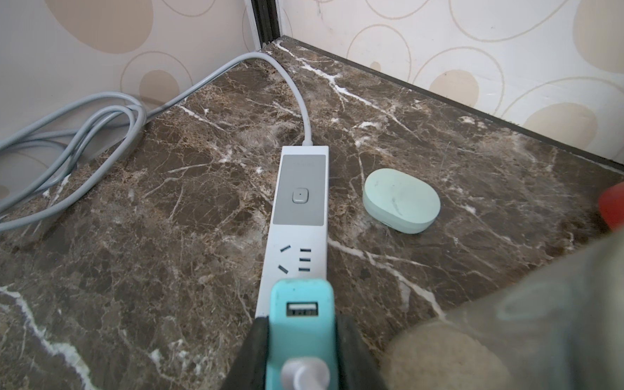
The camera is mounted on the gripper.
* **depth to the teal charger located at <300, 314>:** 90mm.
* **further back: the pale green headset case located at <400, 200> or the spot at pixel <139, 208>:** The spot at pixel <139, 208>.
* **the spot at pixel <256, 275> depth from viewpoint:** 187mm.
